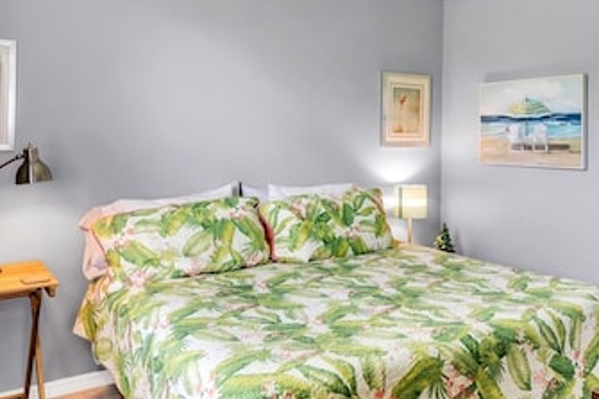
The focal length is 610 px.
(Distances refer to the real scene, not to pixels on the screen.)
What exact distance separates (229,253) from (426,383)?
143cm

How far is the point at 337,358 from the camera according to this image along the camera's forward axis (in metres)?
1.92

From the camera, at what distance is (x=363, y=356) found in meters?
1.93

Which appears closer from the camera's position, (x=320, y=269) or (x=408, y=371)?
(x=408, y=371)

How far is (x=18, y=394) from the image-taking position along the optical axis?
325cm

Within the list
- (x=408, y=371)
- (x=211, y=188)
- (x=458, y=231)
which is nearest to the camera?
(x=408, y=371)

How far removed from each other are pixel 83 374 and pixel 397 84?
267cm

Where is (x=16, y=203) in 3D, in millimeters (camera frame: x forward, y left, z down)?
(3217, 1362, 7)

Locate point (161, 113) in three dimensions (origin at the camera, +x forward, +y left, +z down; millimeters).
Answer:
(3530, 756, -489)

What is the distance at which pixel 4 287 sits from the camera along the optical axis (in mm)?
2780

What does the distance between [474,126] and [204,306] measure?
260 cm

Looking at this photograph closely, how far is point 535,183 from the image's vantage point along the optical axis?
387cm

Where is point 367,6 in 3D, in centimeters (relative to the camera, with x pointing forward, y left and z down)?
(417, -48, -136)

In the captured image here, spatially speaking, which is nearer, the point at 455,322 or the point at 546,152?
the point at 455,322

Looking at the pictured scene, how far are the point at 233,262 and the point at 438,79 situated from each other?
2.35 metres

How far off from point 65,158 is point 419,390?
2239 mm

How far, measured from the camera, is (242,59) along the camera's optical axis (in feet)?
12.3

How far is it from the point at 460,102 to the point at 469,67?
28cm

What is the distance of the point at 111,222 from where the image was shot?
3.07 m

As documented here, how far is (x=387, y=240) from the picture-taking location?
11.8 ft

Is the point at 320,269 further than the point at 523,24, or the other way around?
the point at 523,24

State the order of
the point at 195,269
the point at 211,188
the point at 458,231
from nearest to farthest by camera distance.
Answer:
the point at 195,269 < the point at 211,188 < the point at 458,231

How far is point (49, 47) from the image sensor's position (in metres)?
3.23
